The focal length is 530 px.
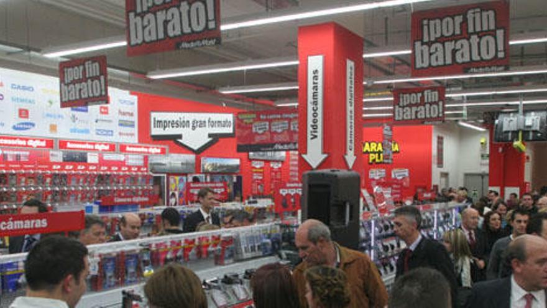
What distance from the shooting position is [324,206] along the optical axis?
5.04 m

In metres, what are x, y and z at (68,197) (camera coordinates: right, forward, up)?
(-4.98, 12.88, -1.06)

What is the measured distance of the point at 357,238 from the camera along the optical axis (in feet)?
16.8

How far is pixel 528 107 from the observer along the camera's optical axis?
22.3 m

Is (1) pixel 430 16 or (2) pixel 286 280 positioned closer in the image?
(2) pixel 286 280

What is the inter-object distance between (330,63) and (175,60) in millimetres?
8288

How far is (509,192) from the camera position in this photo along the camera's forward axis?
70.6 feet

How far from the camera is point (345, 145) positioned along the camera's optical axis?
9148mm

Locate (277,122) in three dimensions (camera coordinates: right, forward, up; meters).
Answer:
(0.10, 13.30, 0.78)

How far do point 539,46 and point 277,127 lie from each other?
8541 millimetres

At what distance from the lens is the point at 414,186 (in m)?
24.4

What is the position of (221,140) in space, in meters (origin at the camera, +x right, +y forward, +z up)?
(-1.89, 19.28, 0.48)

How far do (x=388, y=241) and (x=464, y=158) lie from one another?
24.6m

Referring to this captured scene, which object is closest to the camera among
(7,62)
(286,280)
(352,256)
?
(286,280)

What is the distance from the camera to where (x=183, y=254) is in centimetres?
435

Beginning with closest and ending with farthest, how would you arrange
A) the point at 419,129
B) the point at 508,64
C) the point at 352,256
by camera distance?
the point at 352,256 → the point at 508,64 → the point at 419,129

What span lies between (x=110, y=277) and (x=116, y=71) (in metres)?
12.3

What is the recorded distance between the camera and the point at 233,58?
53.4 feet

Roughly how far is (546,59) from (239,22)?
12.8 meters

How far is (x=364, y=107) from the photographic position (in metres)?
20.2

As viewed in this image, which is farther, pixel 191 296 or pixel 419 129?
pixel 419 129

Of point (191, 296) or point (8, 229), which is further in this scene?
point (8, 229)

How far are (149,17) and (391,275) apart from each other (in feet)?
14.1
